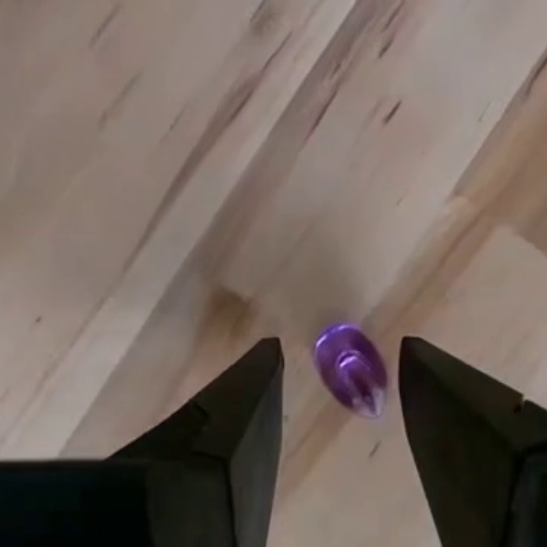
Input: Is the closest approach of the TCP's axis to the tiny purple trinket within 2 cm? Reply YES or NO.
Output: YES.
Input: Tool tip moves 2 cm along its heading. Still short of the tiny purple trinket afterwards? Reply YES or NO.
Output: NO.
